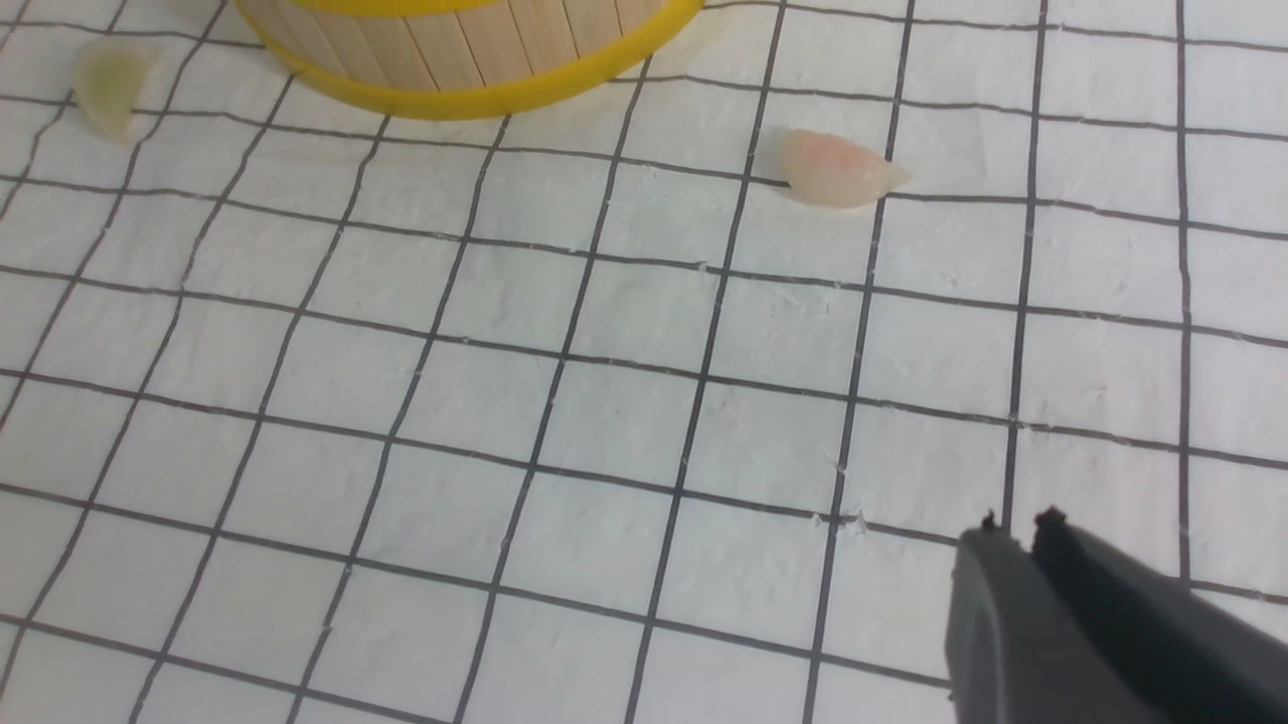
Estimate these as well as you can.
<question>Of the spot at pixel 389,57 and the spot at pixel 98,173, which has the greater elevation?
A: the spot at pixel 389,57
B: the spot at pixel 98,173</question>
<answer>A</answer>
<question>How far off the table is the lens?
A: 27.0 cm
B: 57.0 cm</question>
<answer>A</answer>
